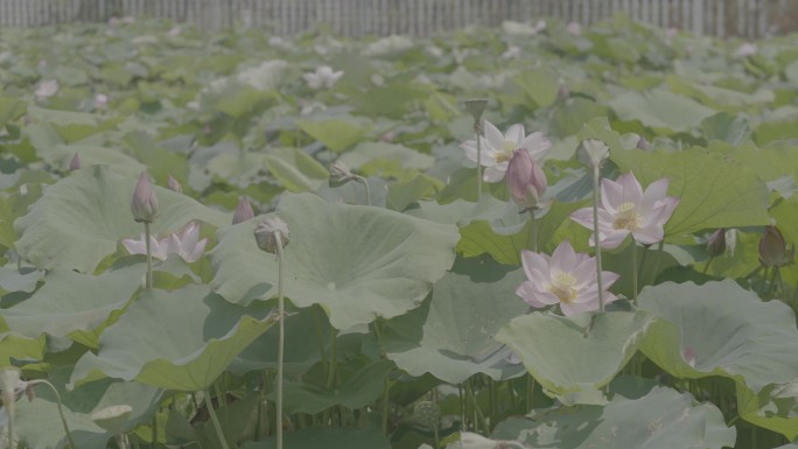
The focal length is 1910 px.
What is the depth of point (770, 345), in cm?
356.3
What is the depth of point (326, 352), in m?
3.650
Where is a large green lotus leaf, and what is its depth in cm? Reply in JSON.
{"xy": [338, 259], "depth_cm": 369.3}
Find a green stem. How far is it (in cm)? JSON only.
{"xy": [596, 237], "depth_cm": 339.9}
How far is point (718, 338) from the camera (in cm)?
367.1
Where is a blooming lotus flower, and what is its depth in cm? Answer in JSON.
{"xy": [629, 211], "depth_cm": 371.1}
